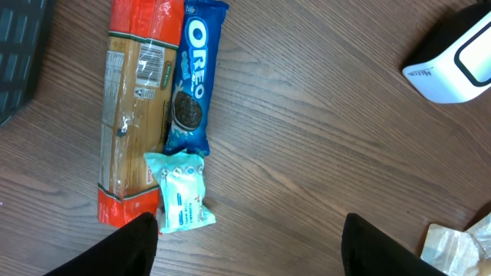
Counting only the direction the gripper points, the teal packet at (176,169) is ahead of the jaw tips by 0.18 m.
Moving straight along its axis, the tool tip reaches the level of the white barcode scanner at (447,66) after 0.26 m.
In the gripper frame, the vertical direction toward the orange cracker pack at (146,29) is up.
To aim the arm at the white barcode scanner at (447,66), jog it 0.26 m right and 0.02 m up.
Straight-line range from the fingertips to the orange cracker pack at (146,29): 0.24 m.
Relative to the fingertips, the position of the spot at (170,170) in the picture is higher.
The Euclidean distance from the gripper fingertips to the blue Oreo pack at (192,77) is 0.23 m.
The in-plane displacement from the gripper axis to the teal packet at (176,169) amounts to 0.08 m left and 0.09 m down.
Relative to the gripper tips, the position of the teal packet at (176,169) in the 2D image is higher.
